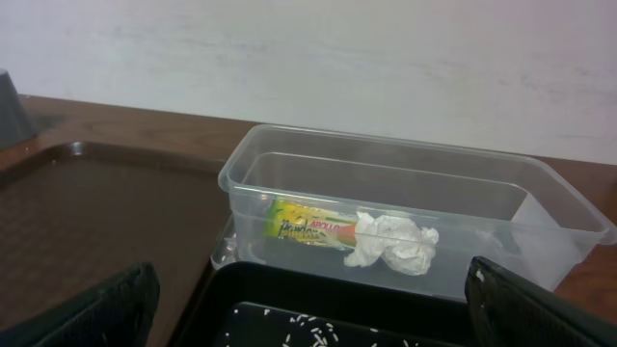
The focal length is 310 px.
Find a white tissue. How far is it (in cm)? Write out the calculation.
Pixel: (390, 239)
Opposite edges: (356, 239), (434, 249)
Size in pixels = sqrt((434 - 356)^2 + (249 - 239)^2) = 79 px
Actual size: about 6.5 cm
Depth = focal length * actual size / size in pixels = 310 * 6.5 / 79 = 25.5 cm
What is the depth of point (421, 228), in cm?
25.2
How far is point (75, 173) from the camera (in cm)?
41.4
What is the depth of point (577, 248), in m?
0.24
